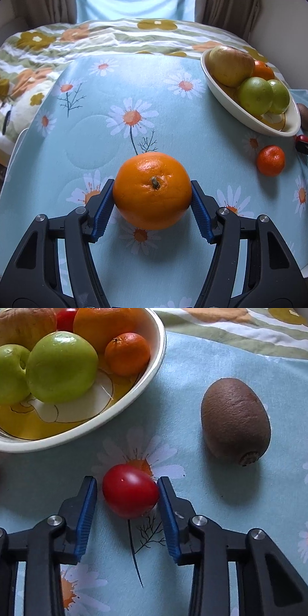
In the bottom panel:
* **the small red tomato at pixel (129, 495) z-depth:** 11 cm.
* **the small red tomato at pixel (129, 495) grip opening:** 3 cm.
